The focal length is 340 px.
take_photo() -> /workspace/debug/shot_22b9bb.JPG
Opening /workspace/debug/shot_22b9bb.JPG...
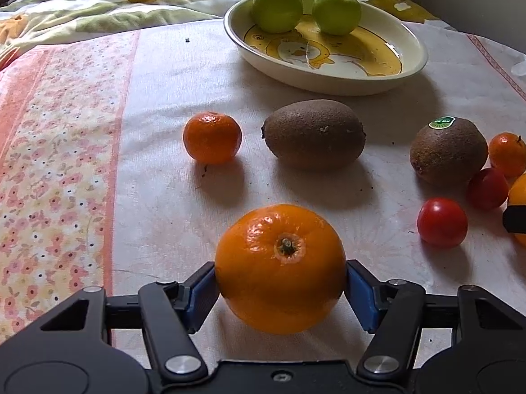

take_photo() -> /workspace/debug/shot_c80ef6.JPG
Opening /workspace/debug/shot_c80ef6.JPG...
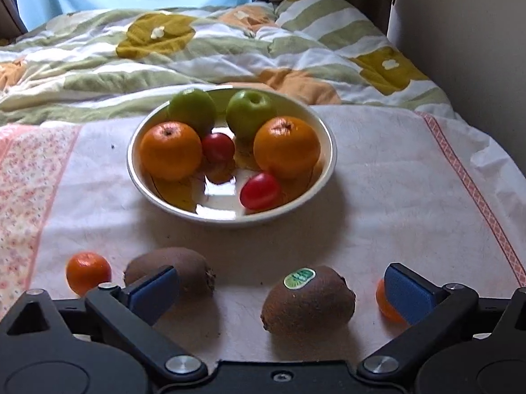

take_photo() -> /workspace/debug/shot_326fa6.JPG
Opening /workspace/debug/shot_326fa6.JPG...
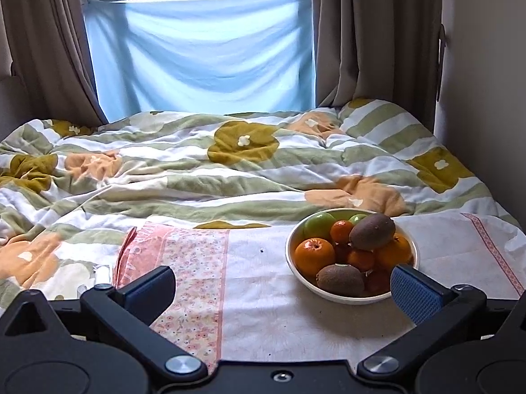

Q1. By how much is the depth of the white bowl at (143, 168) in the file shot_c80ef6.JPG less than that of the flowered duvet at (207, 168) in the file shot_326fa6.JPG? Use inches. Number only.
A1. 31.4

